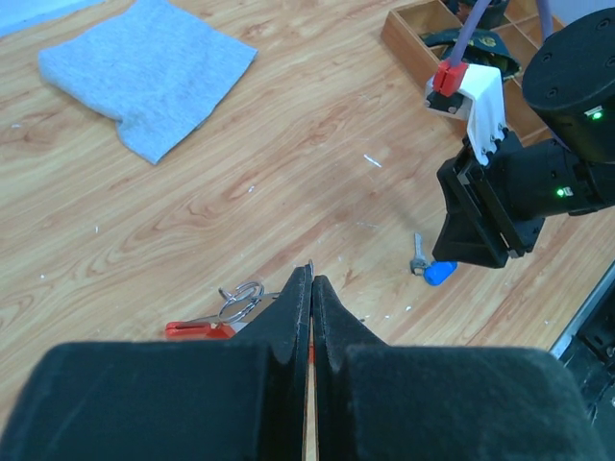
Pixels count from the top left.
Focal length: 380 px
**Quick one: depth of the spot at pixel (525, 89)?
[A] 20.8 centimeters
[B] 13.1 centimeters
[C] 32.9 centimeters**
A

**Which one is deeper in the image, the spot at pixel (541, 151) or the spot at pixel (100, 285)?
[A] the spot at pixel (541, 151)
[B] the spot at pixel (100, 285)**
B

**What's the camera's distance to the spot at pixel (439, 97)?
[A] 55.5 centimeters
[B] 27.6 centimeters**
B

**the depth at the spot at pixel (345, 286)?
[A] 40.0 centimeters
[B] 80.8 centimeters
[C] 163.3 centimeters**
A

**Tell me the distance between the camera and the spot at pixel (566, 289).
[A] 114.0 centimeters
[B] 44.2 centimeters
[C] 27.5 centimeters
[D] 71.0 centimeters**
B

**What is the distance between the camera and the spot at pixel (70, 136)?
[A] 41.8 centimeters
[B] 62.2 centimeters**
A

**How far do you reckon the spot at pixel (525, 89) is from the spot at pixel (70, 136)?
[A] 44.6 centimeters
[B] 21.5 centimeters**
A

